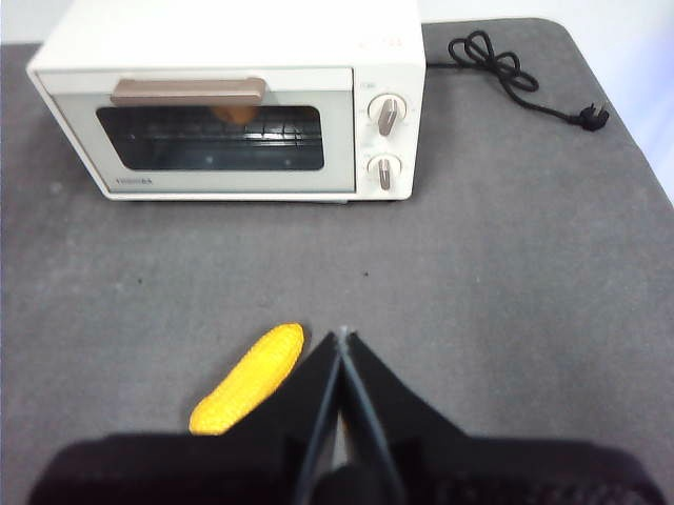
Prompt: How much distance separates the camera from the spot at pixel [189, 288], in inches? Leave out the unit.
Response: 20.3

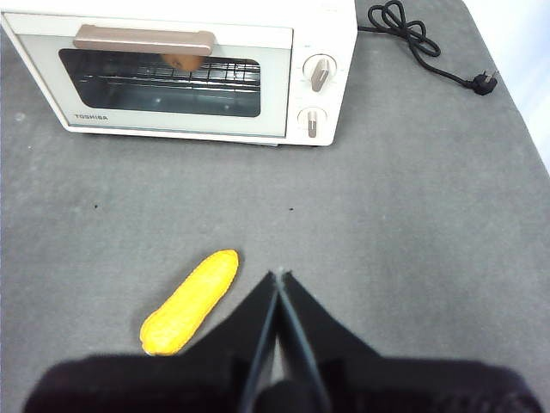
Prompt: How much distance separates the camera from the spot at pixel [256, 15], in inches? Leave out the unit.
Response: 15.2

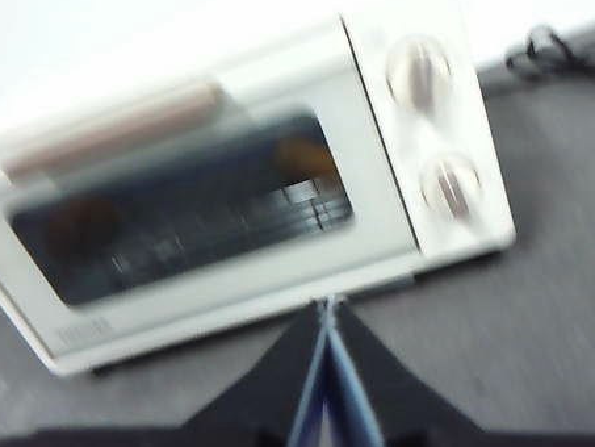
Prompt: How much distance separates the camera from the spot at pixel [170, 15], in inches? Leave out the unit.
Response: 29.0

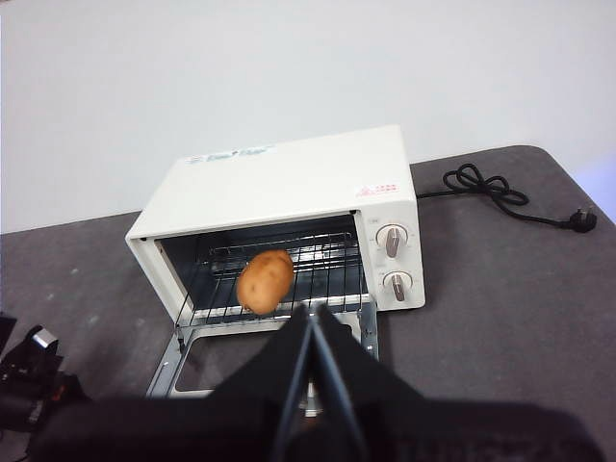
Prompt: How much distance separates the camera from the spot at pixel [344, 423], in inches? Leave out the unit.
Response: 3.2

